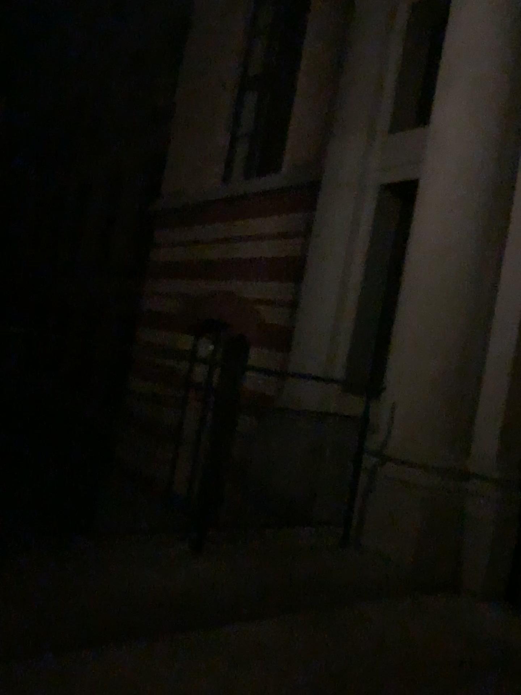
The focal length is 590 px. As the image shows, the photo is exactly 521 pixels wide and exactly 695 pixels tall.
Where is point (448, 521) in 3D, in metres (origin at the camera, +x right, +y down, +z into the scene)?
(1.16, 1.12, 3.61)

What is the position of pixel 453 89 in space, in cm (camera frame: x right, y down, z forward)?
(129, -166, 389)

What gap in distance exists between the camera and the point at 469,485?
3617 mm

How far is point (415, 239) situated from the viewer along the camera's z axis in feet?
12.9

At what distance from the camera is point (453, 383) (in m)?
3.73

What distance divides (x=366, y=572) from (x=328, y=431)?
0.82 m

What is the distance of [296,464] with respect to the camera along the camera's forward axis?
3.44 meters

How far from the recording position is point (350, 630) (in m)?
2.76

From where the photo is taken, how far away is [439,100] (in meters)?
3.94

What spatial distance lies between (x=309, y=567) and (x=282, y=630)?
1.82ft

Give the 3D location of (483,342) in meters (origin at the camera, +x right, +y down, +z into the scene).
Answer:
(1.47, 0.01, 3.86)

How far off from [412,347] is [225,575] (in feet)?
6.27

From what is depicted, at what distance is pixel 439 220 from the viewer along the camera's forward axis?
3.82 m

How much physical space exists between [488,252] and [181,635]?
288 centimetres

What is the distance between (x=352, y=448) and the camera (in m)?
3.73

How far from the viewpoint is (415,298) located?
390cm
